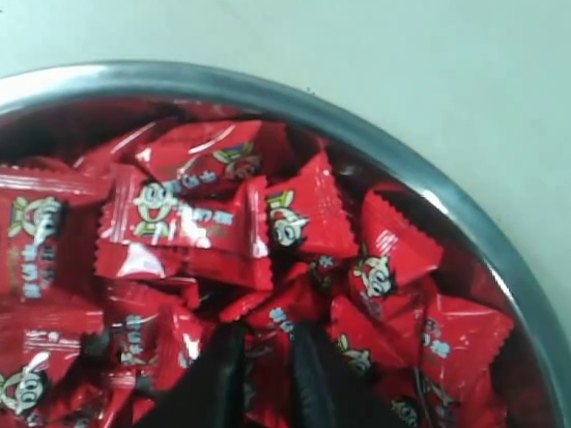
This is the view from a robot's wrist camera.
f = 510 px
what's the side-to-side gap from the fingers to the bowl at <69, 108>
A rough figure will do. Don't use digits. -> left: fifty millimetres
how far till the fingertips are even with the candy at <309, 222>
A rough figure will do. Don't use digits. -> twenty-one millimetres
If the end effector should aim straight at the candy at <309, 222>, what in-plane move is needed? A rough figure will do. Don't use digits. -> right: ten millimetres, up: twenty-six millimetres
